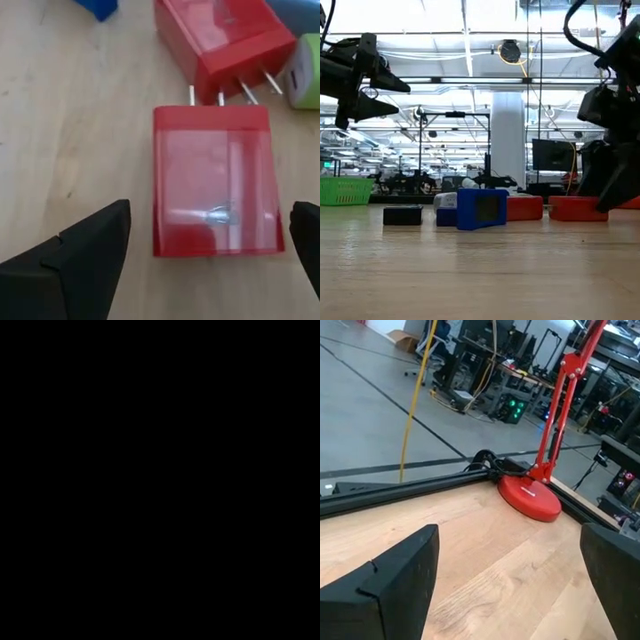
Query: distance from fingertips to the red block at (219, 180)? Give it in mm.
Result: around 19 mm
